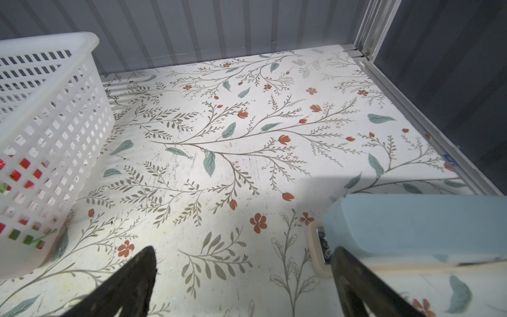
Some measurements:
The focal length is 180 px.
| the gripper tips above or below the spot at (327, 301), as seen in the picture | above |
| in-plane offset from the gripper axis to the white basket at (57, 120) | left by 7.1 in; up by 1.6 in |
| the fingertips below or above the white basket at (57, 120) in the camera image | below |
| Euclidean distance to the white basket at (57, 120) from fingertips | 8.3 in |
